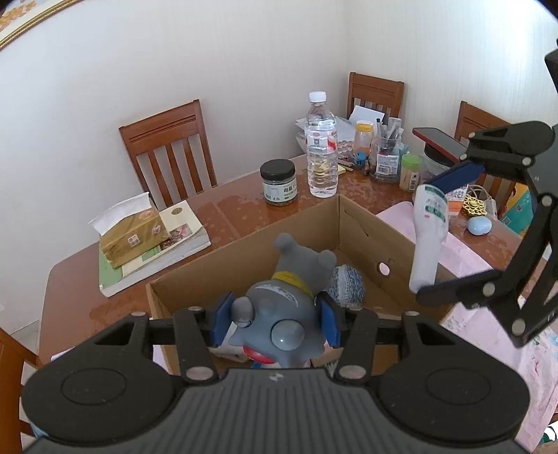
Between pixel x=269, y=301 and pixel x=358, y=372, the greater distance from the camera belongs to pixel x=269, y=301.
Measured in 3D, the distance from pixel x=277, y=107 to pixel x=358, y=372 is 1.385 metres.
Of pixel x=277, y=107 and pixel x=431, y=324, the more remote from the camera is pixel x=277, y=107.
